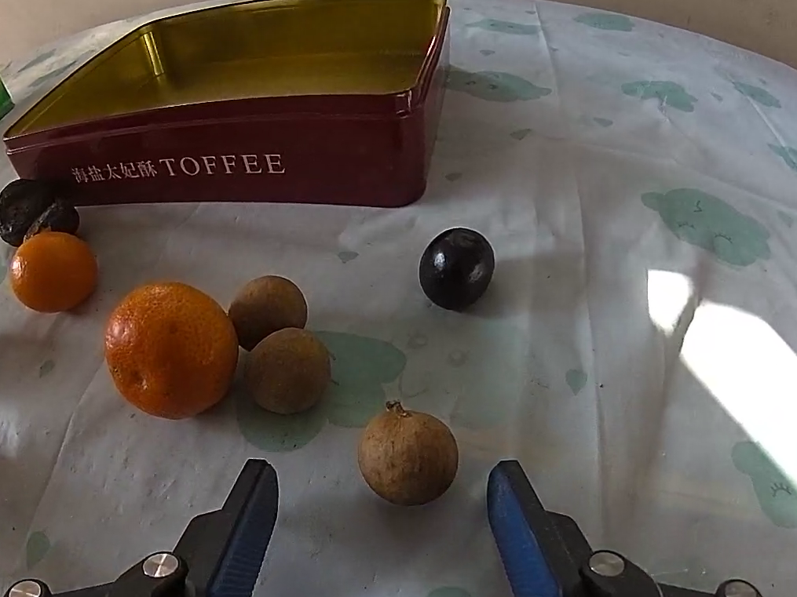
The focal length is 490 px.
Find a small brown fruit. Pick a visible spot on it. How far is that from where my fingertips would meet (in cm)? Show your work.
Where the fingertips would meet: at (385, 480), depth ≈ 12.9 cm
Small brown fruit: at (407, 453), depth ≈ 11.1 cm
Forward = object depth - fingertip depth = 11.1 - 12.9 = -1.8 cm
Right of the fingertips ≈ 0.5 cm
Down from the fingertips ≈ -1.2 cm
Total distance = sqrt(forward^2 + right^2 + down^2) = sqrt((-1.8)^2 + 0.5^2 + (-1.2)^2) = 2.2 cm
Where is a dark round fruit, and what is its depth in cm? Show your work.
Pixel: (455, 266)
Edge pixels: (437, 305), (474, 231)
Size in pixels = sqrt((474 - 437)^2 + (305 - 231)^2) = 83 px
Real size ≈ 2.7 cm
Depth = focal length * real size / size in pixels = 490 * 2.7 / 83 = 15.9 cm
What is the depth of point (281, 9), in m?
0.273
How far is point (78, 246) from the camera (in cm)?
16.6
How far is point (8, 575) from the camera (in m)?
0.111
